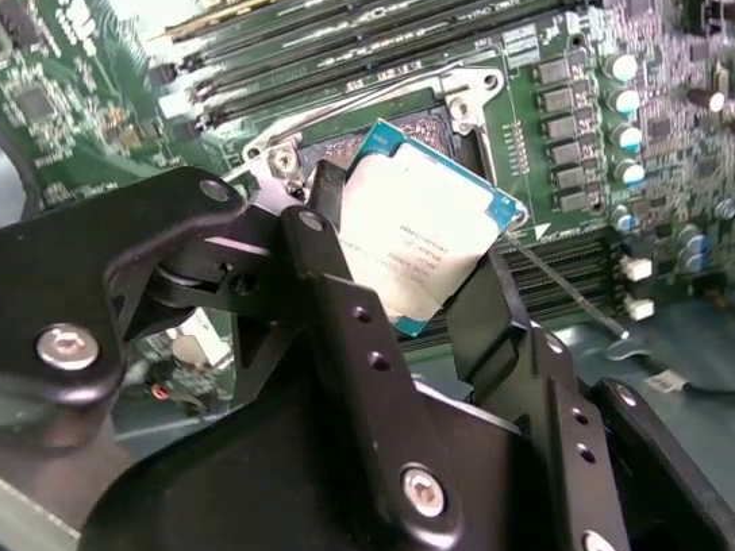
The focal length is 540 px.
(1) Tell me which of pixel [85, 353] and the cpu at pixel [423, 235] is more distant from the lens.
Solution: the cpu at pixel [423, 235]
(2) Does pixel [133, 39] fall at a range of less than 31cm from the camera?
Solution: yes
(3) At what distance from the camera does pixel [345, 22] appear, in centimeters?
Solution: around 18cm
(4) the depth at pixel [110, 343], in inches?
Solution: around 3in
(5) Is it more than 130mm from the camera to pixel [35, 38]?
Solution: yes
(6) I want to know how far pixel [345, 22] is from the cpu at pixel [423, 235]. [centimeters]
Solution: around 9cm
